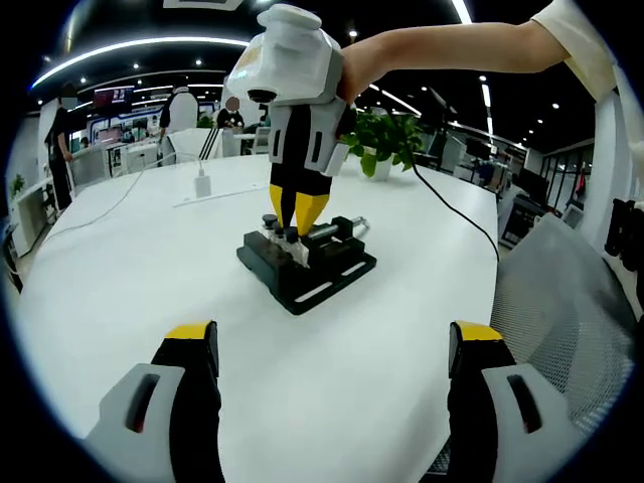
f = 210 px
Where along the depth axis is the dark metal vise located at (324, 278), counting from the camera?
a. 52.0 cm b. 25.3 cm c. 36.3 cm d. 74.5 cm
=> b
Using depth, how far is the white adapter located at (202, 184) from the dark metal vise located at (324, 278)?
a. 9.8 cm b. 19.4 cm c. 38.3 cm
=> c
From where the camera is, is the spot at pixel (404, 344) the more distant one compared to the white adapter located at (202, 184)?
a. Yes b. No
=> b
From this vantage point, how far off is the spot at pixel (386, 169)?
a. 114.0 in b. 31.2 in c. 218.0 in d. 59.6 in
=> b
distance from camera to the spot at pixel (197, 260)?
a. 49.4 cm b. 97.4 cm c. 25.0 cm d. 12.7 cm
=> c
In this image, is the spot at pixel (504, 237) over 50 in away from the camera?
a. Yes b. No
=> a
